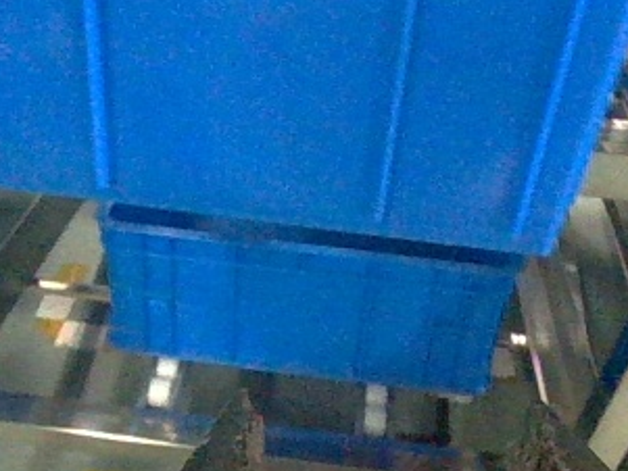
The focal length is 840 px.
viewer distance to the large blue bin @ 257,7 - 0.344 m.
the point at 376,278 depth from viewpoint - 0.837 m.
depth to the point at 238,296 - 0.857 m.
